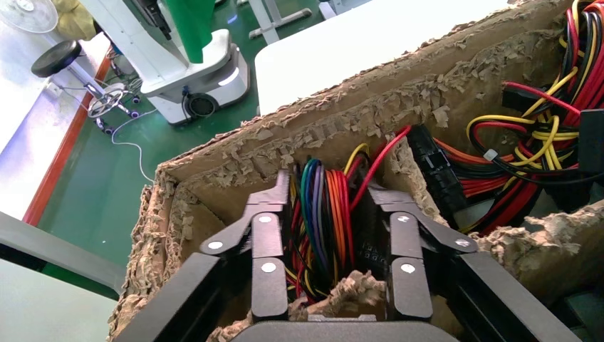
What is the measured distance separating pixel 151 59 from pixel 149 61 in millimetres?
22

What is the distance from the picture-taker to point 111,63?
321.5cm

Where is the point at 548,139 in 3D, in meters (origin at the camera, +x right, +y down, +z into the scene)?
(0.111, -0.016, 0.140)

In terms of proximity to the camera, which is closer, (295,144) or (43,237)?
(295,144)

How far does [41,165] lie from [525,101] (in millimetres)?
2824

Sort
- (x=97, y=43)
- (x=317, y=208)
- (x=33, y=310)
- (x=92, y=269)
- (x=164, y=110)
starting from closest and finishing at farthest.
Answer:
(x=317, y=208)
(x=33, y=310)
(x=92, y=269)
(x=164, y=110)
(x=97, y=43)

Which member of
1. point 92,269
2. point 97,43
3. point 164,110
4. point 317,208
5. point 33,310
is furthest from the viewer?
point 97,43

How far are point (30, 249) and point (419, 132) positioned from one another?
58.6cm

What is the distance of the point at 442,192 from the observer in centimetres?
16.1

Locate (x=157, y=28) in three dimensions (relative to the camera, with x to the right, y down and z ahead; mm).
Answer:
(-737, -736, 1549)

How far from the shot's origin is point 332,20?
0.78m

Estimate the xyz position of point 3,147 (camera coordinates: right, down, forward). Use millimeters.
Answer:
(-1901, -169, 1949)

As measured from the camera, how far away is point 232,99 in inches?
75.24

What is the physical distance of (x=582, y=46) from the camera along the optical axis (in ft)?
0.45

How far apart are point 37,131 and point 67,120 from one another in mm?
282

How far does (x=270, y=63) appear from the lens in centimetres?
77.2

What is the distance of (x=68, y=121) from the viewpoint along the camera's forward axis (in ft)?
8.11

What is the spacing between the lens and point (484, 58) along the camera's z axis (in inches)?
6.11

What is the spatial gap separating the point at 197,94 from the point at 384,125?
1.86 m

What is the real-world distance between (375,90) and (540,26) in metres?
0.09

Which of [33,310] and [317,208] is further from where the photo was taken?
[33,310]

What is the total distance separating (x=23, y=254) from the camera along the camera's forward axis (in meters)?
0.46

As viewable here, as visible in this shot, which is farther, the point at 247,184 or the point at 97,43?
the point at 97,43
